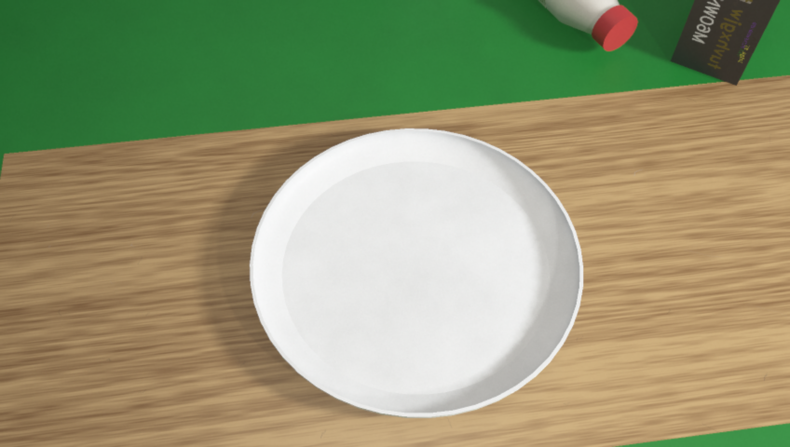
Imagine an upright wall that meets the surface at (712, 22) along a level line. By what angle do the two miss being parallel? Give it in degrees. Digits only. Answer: 0
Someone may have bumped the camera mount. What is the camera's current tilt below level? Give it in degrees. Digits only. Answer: 57
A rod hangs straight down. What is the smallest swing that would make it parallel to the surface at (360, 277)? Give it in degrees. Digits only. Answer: 90
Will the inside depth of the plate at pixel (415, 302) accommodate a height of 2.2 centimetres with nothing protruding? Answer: no
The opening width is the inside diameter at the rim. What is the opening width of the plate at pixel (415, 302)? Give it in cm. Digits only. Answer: 19.3
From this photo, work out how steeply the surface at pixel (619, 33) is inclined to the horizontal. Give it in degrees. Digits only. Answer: 90
